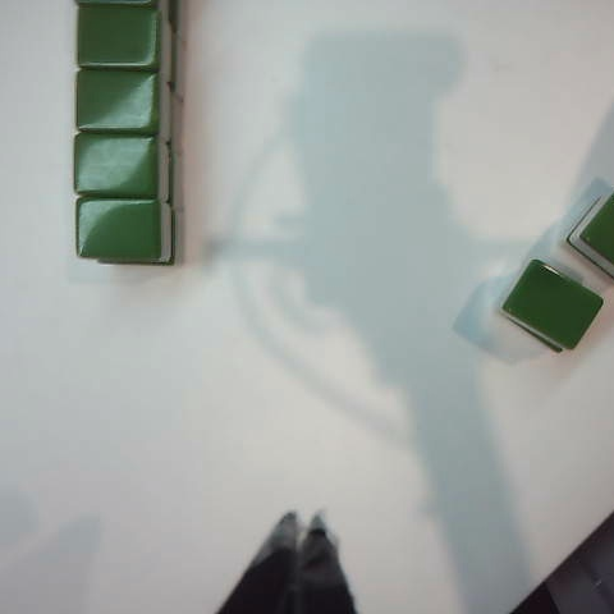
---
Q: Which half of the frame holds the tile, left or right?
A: Right.
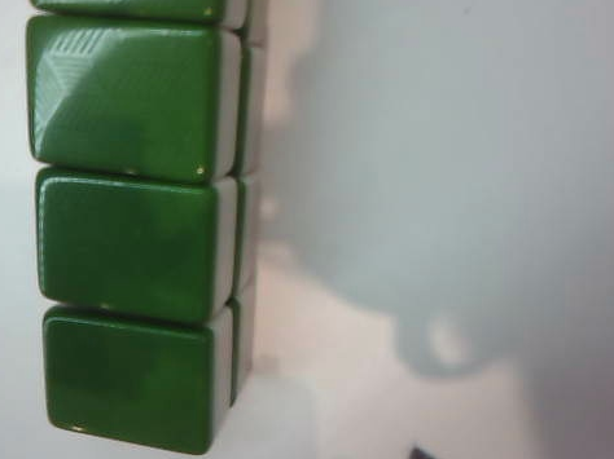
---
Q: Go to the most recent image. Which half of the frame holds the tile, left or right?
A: Left.
